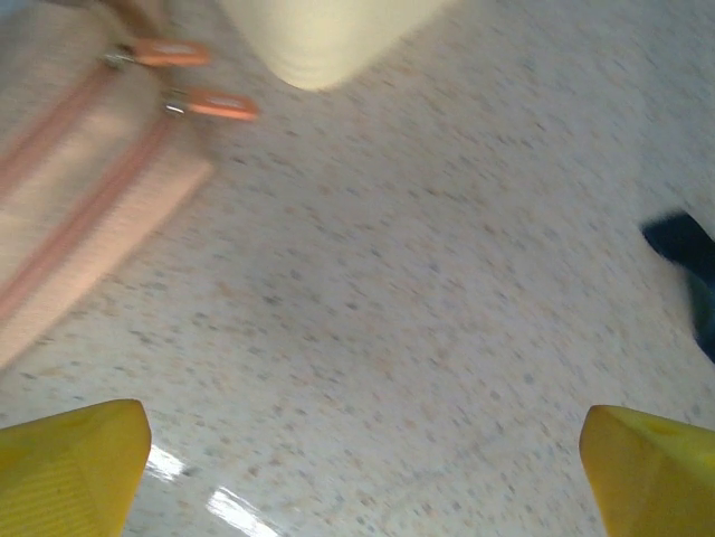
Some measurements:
Would a small move of the gripper to the camera's left take it farther from the loose dark strap at <687, 257>?
yes
Want the loose dark strap at <687, 257> closer to the image centre? Push it from which side, right or left?
right
